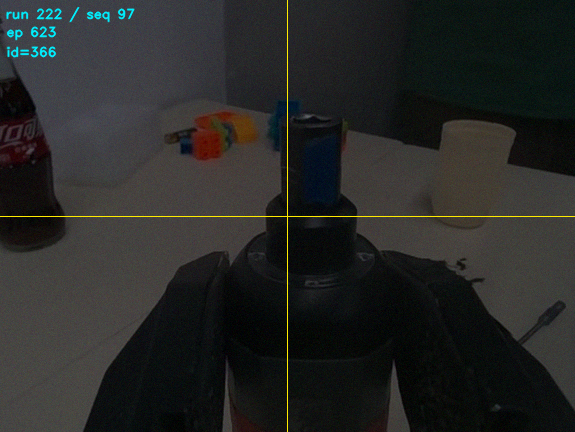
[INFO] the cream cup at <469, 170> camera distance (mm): 413
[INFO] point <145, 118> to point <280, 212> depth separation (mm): 491
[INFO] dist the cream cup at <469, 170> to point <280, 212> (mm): 370
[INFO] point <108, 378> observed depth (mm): 63
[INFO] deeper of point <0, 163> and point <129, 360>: point <0, 163>
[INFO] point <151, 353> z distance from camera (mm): 64
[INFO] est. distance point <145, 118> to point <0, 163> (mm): 238
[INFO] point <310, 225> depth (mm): 79
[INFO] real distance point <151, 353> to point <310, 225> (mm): 33
